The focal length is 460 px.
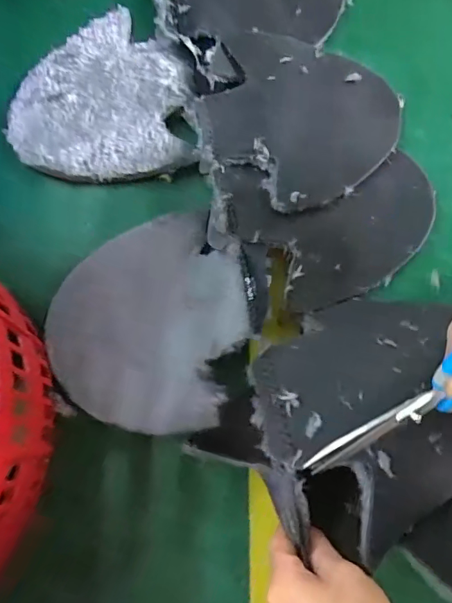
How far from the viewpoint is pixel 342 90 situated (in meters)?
0.478

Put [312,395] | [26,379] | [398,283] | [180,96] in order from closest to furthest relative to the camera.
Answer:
[312,395], [26,379], [398,283], [180,96]

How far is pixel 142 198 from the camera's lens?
49.0cm

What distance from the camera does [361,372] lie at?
0.340m

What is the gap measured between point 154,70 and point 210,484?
1.389 feet

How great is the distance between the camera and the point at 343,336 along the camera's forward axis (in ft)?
1.187

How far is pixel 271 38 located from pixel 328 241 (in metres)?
0.250

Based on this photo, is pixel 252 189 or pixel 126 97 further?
pixel 126 97

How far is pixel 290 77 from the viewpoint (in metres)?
0.485

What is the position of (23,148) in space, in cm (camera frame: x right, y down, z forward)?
(-21.4, -16.4, 50.3)

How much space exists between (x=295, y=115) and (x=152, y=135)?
15.0 centimetres

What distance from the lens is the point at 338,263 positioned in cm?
42.2

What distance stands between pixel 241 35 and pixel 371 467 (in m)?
0.451

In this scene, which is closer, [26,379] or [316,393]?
[316,393]

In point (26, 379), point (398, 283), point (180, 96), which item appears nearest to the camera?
point (26, 379)

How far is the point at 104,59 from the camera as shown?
0.515 meters

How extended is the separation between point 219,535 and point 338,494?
11.3cm

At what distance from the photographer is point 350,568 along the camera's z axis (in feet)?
0.888

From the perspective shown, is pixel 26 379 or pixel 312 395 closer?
pixel 312 395

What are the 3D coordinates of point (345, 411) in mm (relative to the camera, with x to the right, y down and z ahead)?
(86, 78, 326)

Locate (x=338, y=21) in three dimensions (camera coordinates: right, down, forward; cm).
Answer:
(13.0, -32.2, 50.5)

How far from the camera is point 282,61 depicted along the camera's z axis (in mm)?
487
